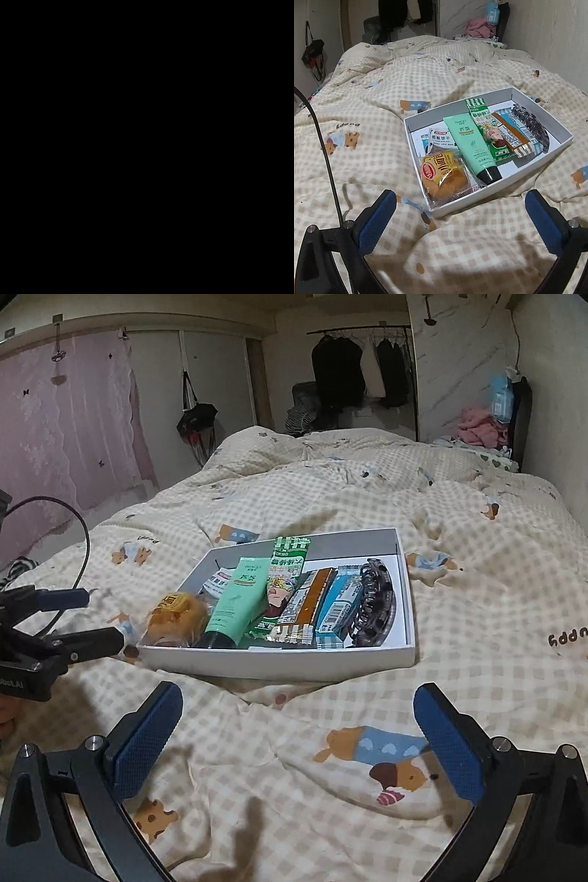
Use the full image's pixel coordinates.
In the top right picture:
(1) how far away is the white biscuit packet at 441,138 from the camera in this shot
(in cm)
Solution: 25.4 cm
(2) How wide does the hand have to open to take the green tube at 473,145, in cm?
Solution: 4.2 cm
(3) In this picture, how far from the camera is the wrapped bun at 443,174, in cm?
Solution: 17.6 cm
